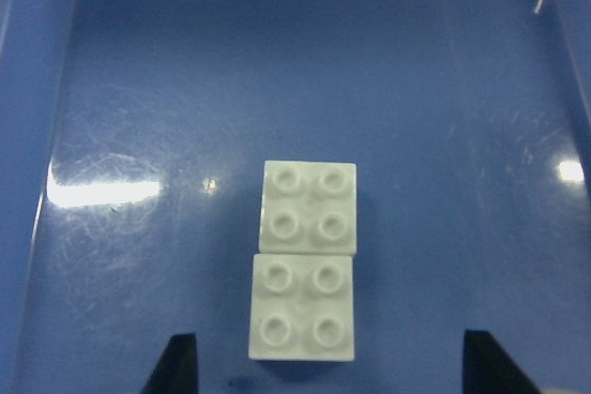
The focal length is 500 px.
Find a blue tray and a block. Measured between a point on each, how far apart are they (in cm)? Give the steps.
Blue tray: pixel (154, 55), depth ≈ 21.4 cm
Block: pixel (302, 296), depth ≈ 15.6 cm
Difference across the image ≈ 10.8 cm
Depth difference = 21.4 - 15.6 = 5.8 cm
Total distance = √(difference across the image² + depth difference²) = √(10.8² + 5.8²) = 12.3 cm
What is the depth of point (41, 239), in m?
0.183
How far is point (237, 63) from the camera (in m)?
0.212
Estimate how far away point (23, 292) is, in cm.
17.5
